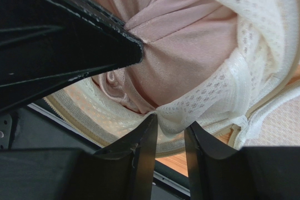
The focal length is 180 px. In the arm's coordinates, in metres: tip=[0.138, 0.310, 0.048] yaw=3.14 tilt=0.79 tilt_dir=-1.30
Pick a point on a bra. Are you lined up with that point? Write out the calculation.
Bra: at (179, 46)
Spot straight below the gripper: (170, 119)
Offset right in the picture ≈ 0.019 m
Offset up in the picture ≈ 0.052 m
Picture right, in the arm's axes = (cos(yaw), sin(yaw)) = (cos(3.14), sin(3.14)) = (-1.000, 0.002)
Picture up, in the arm's axes = (-sin(yaw), cos(yaw)) = (-0.002, -1.000)
Move = offset right × picture right + offset up × picture up = 0.019 × (-1.000, 0.002) + 0.052 × (-0.002, -1.000) = (-0.019, -0.052) m
Target = tip + move = (0.138, 0.310) + (-0.019, -0.052) = (0.119, 0.258) m
Length of the move = √((-0.019)² + (-0.052)²) = 0.055 m
Lined up (within 0.02 m)? 0.055 ≥ 0.02, so no
